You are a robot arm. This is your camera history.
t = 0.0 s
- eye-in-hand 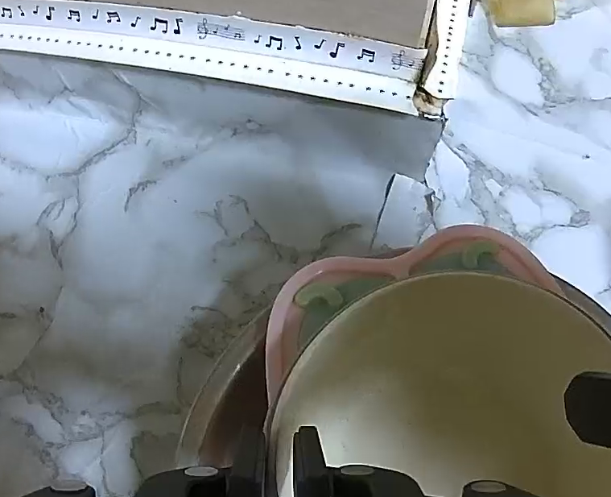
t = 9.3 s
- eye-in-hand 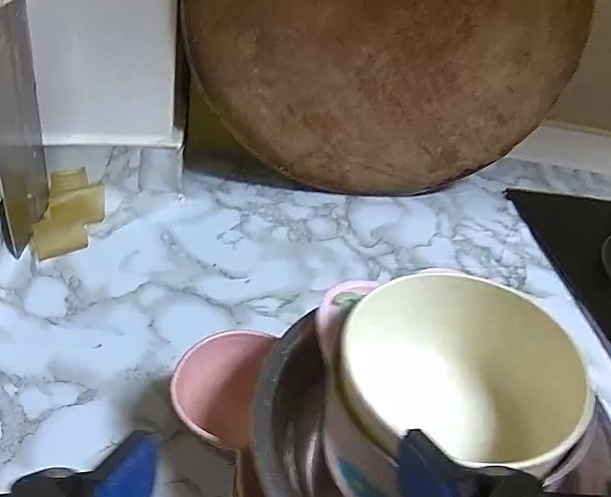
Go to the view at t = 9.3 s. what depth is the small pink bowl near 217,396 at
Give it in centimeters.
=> 30.4
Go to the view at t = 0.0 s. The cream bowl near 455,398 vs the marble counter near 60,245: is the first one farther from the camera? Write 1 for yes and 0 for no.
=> 0
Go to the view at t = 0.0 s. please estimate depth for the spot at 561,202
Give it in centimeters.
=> 30.5
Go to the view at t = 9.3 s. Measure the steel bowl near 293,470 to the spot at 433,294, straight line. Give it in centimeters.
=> 10.5
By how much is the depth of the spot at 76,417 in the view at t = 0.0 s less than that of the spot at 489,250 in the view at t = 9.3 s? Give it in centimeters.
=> 31.2
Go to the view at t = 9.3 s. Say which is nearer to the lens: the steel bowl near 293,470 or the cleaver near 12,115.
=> steel bowl
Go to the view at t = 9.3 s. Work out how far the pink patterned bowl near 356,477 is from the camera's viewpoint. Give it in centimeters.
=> 23.0
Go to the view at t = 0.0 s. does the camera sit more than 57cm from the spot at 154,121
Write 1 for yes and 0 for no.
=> 0
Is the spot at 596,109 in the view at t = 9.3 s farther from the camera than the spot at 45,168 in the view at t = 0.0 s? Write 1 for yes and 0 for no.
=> 1
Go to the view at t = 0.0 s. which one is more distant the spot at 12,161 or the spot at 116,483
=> spot at 12,161
